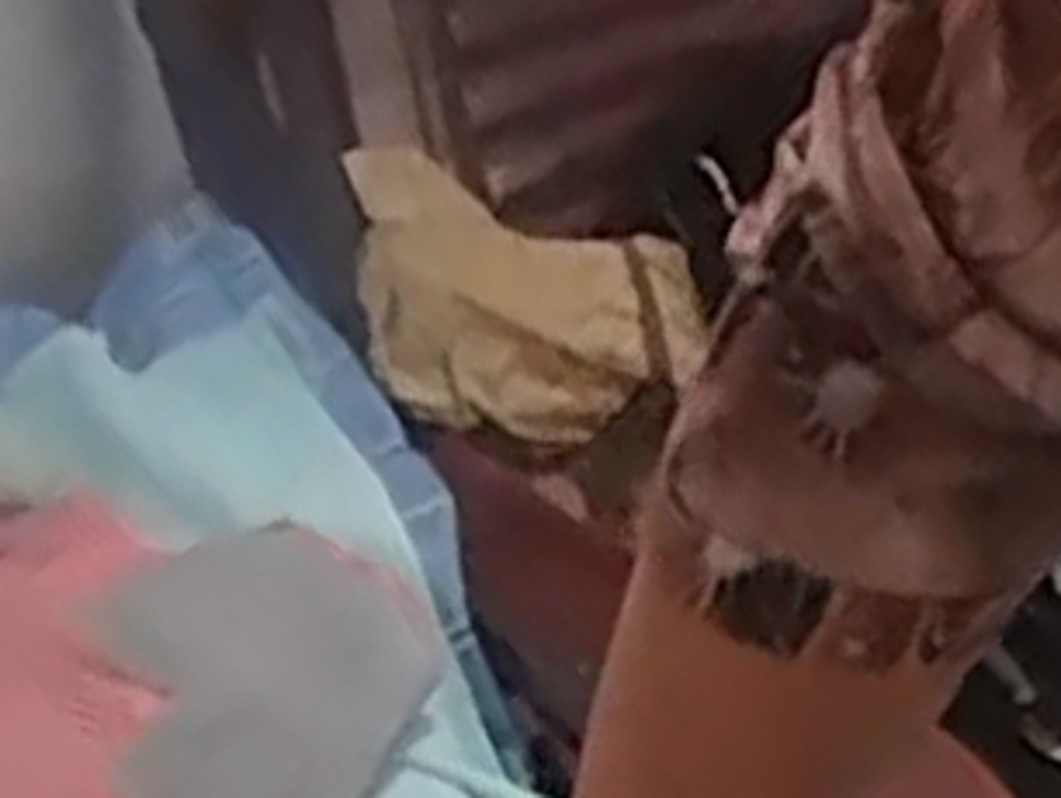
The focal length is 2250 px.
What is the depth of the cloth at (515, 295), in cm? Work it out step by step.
Endpoints: (359, 256), (693, 378)
Physical size ≈ 20.3 cm
Apparent size = √((693 - 359)² + (378 - 256)²) = 356 px
Distance = focal length · physical size / apparent size = 2250 · 20.3 / 356 = 128.3 cm
